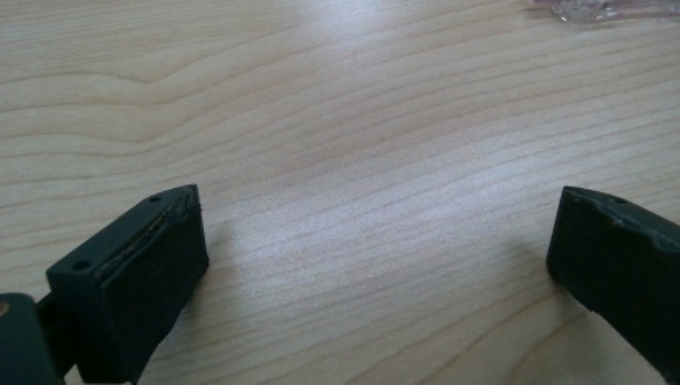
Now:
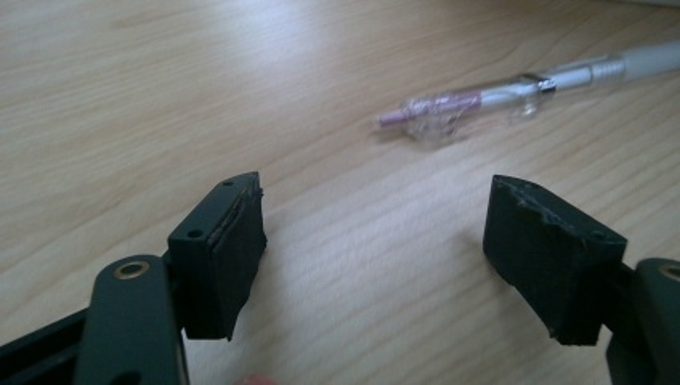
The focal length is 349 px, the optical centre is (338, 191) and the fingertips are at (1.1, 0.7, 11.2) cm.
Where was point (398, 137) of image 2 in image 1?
[546, 16]
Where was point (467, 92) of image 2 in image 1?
out of view
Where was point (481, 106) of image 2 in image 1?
out of view
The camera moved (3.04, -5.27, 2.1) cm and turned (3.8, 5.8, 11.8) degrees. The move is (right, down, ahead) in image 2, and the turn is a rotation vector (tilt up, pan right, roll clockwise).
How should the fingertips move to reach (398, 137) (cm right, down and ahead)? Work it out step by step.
In image 1: (546, 16)
Lens distortion: small
Corrected for the turn = (546, 16) rotated by (-3.8, -5.8, -11.8) degrees = (461, 19)
Parallax in y = 19 - 137 = -118 px
Pixels from centre = 19 - 191 = -172 px
Depth = (focal length * move down - pixels from centre * move ahead) / parallax = (349 * (-5.27) - (-172) * 2.1) / (-118) = (-1839.23 - (-361.2)) / (-118) = -1478.03 / (-118) = 12.5 cm
Right of the camera = (x - centre x) * depth / focal length = (398 - 338) * 12.5 / 349 = 2.1 cm
Down from the camera = (y - centre y) * depth / focal length = (137 - 191) * 12.5 / 349 = -1.9 cm
Offset = (right, down, depth) - fingertips = (2.1, -1.9, 12.5) - (1.1, 0.7, 11.2) = (1.0, -2.6, 1.3) cm
Would closing now pinch that exact spot? no
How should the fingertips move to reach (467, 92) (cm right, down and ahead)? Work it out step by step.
In image 1: out of view, so can't triangulate
Depth ~ 12.1 cm
Right of the camera = (x - centre x) * depth / focal length = (467 - 338) * 12.1 / 349 = 4.5 cm
Down from the camera = (y - centre y) * depth / focal length = (92 - 191) * 12.1 / 349 = -3.4 cm
Offset = (right, down, depth) - fingertips = (4.5, -3.4, 12.1) - (1.1, 0.7, 11.2) = (3.4, -4.1, 0.9) cm
Would closing now pinch that exact spot? no
